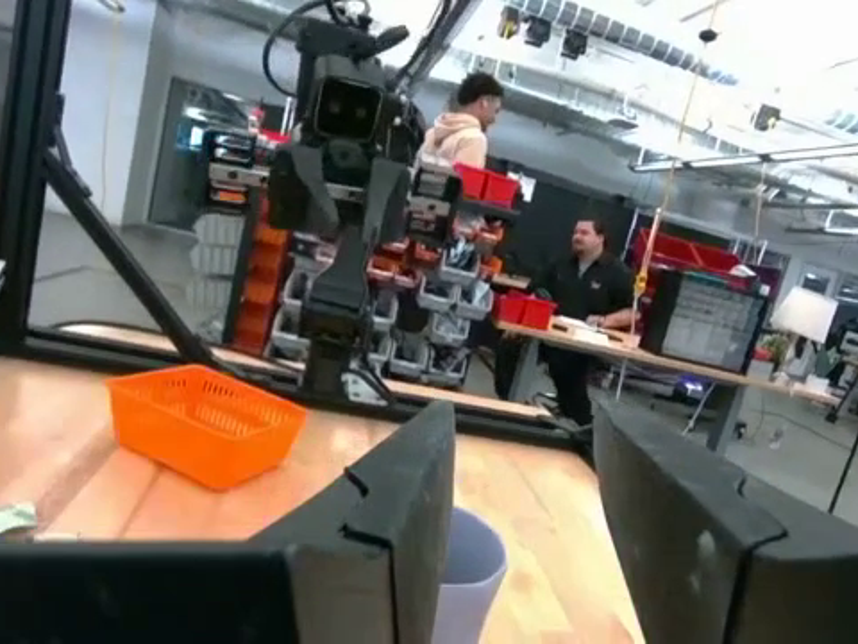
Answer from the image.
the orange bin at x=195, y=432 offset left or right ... 23.3 centimeters to the left
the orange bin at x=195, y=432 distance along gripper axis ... 31.6 centimeters
